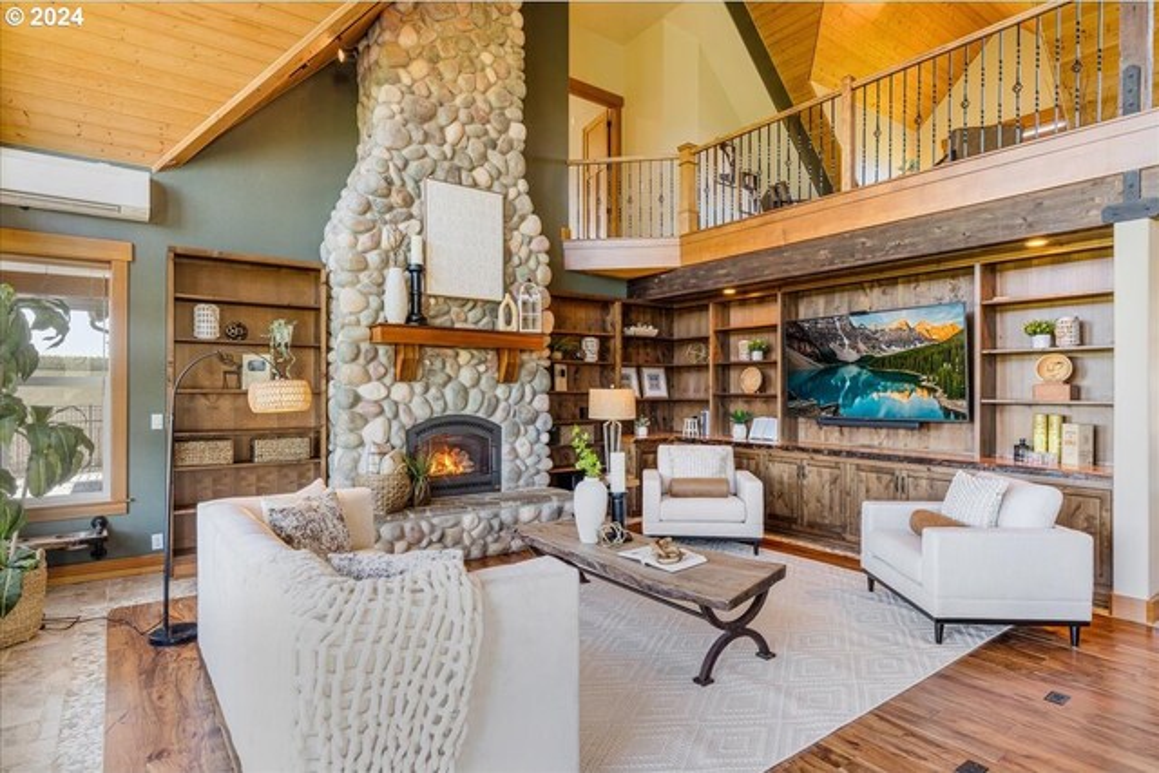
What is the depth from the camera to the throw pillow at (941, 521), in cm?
366.6
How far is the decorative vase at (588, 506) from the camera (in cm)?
348.0
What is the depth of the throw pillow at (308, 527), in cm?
269.5
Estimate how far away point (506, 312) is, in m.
5.445
